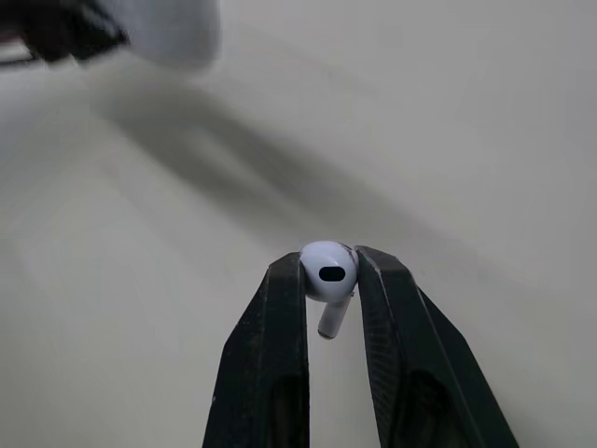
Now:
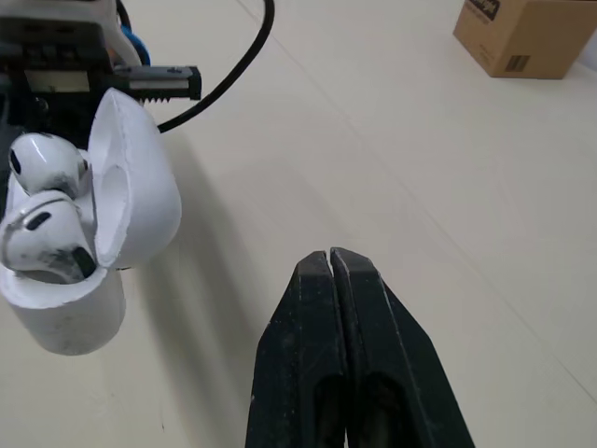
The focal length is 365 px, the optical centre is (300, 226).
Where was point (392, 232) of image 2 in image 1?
[365, 49]
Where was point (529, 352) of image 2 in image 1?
[526, 101]
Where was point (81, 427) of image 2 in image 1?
[152, 292]
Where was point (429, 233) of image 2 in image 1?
[401, 38]
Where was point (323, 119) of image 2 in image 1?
out of view
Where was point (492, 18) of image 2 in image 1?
out of view
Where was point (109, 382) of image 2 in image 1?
[159, 253]
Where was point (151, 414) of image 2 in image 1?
[209, 262]
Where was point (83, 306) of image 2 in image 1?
moved
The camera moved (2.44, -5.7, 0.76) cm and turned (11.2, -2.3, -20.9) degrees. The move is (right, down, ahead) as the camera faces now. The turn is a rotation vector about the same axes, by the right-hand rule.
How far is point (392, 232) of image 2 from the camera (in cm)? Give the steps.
Same point in image 1: (365, 49)
Lens distortion: small
With the camera's turn undone = (365, 49) rotated by (-11.2, 2.3, 20.9) degrees = (419, 162)
Parallax in y = 162 - 232 = -70 px
Pixels from centre = 162 - 226 = -64 px
Depth = (focal length × move down - pixels from centre × move ahead) / parallax = (365 × (-5.7) - (-64) × 0.76) / (-70) = (-2080.5 - (-48.64)) / (-70) = -2031.86 / (-70) = 29.0 cm
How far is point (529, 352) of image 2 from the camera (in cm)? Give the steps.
Same point in image 1: (526, 101)
Lens distortion: small
With the camera's turn undone = (526, 101) rotated by (-11.2, 2.3, 20.9) degrees = (558, 263)
Parallax in y = 263 - 352 = -89 px
Pixels from centre = 263 - 226 = 37 px
Depth = (focal length × move down - pixels from centre × move ahead) / parallax = (365 × (-5.7) - 37 × 0.76) / (-89) = (-2080.5 - 28.12) / (-89) = -2108.62 / (-89) = 23.7 cm
